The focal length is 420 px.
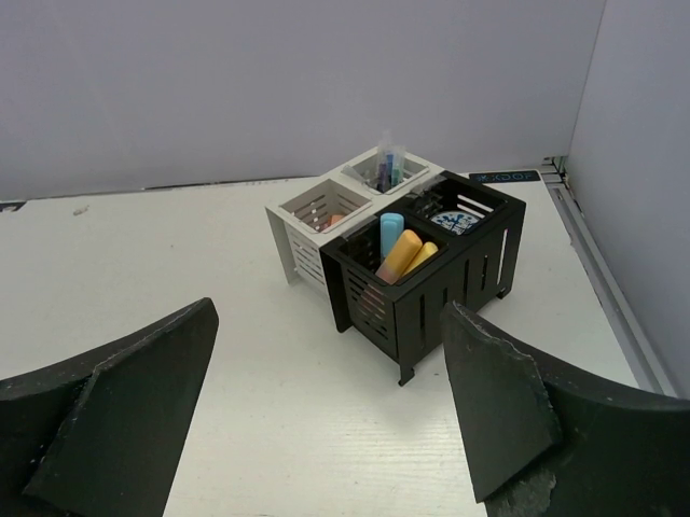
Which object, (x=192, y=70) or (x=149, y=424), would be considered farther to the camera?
(x=192, y=70)

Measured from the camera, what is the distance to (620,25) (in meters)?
0.536

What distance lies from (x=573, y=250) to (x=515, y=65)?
11.86 inches

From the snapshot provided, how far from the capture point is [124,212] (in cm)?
76.9

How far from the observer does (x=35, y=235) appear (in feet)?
2.458

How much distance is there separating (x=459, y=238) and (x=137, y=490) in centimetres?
35.0

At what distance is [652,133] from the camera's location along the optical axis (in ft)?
1.550

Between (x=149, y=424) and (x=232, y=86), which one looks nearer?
(x=149, y=424)

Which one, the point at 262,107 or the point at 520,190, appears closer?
the point at 520,190

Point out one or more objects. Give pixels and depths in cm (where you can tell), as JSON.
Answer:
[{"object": "blue marker", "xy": [390, 232], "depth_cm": 42.0}, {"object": "white box", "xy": [302, 253], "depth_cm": 50.1}, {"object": "blue-white roll", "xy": [453, 221]}, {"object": "black box", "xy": [431, 312], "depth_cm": 40.1}]

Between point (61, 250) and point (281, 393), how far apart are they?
19.99 inches

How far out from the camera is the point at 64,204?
2.703 ft

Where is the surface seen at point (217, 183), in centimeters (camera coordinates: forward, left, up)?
(84.0, 25.5, 16.2)

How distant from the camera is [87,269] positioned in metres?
0.656

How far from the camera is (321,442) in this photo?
40.5cm

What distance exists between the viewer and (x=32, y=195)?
89.3 cm

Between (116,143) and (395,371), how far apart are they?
2.259 ft

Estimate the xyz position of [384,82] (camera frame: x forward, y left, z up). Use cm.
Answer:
(67.3, -6.2, 29.2)
